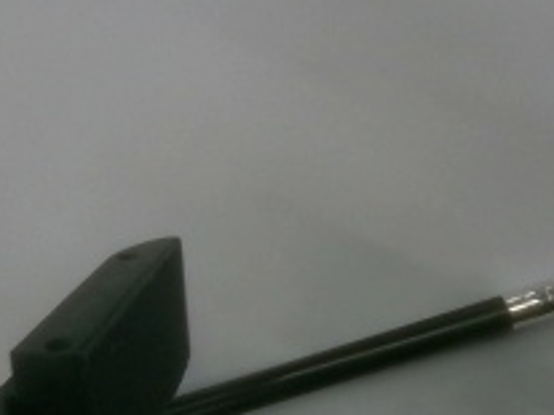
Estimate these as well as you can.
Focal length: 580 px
what is distance of the thin black brush located at column 373, row 352 to the camera
0.127 metres
0.06 metres: is the surface at column 485, row 28 farther than that from the camera? Yes or no?
Yes
Find the distance between the surface at column 536, row 293 and the camera.
0.126 metres
From where this photo was taken, how far away is the surface at column 89, row 223?
0.146 metres
How far away does the surface at column 84, row 76 sit from the point where this was shot?
0.156 metres
Depth of the surface at column 330, row 220 from the viewer?
0.138 metres
